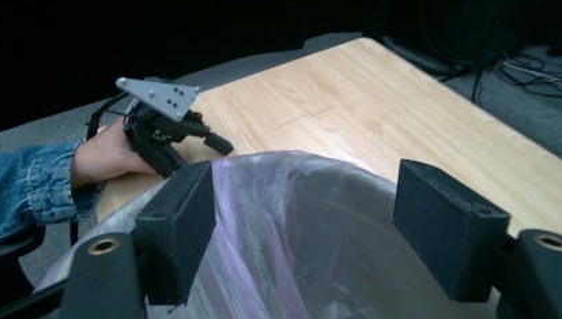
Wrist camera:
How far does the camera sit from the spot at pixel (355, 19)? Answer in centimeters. Roughly 169.5 cm.
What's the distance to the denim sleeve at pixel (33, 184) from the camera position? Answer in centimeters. Estimated at 35.2 cm.
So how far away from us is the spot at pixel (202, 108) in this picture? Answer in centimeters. I'd say 51.1 cm.
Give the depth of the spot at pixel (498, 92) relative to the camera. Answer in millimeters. 1549 mm from the camera.
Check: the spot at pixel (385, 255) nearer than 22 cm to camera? yes
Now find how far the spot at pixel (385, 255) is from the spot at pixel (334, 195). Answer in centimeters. Roughly 4.5 cm.
